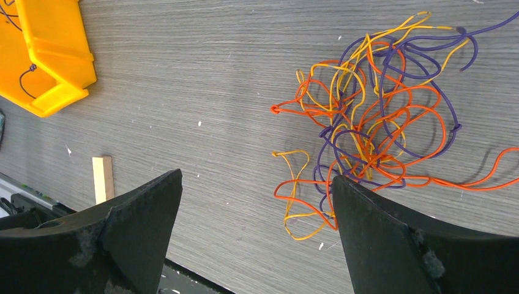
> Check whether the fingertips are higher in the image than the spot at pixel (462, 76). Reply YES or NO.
NO
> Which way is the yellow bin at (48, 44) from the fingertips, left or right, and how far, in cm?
26.1 centimeters to the left
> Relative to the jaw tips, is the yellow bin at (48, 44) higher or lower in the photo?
higher
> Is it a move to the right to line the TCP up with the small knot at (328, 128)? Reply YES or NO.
YES
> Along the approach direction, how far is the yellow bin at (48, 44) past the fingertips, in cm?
about 22.1 centimeters
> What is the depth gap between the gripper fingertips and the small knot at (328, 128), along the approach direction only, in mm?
about 87 millimeters
